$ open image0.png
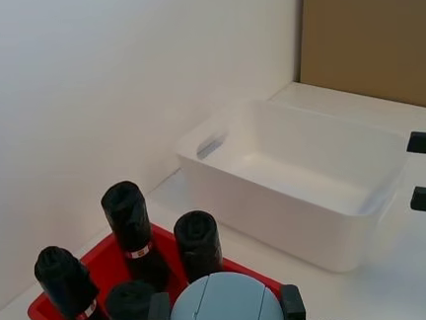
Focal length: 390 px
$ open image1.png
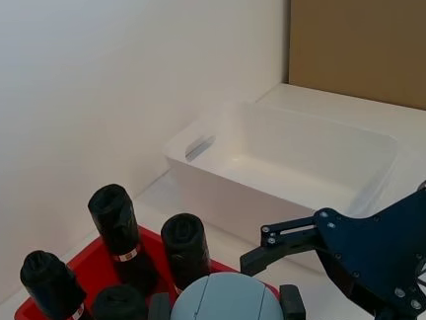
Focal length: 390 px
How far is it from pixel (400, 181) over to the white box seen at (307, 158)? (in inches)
6.6 inches
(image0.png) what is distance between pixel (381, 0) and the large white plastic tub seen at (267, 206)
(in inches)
22.8 inches
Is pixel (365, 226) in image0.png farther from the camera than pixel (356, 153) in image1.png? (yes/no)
no
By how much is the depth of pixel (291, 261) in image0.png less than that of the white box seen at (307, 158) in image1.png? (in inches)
4.6 inches
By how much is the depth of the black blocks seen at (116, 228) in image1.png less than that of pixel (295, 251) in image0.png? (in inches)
4.5 inches
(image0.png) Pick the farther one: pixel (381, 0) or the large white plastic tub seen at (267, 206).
pixel (381, 0)
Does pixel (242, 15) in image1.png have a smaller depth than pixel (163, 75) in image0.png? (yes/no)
no
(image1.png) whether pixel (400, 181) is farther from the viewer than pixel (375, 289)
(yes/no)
yes
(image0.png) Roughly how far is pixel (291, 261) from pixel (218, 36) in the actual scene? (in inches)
16.8 inches
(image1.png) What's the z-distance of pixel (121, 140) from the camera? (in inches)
24.4 inches
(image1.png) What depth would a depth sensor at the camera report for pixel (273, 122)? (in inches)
25.8 inches
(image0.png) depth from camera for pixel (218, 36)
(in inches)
28.6 inches
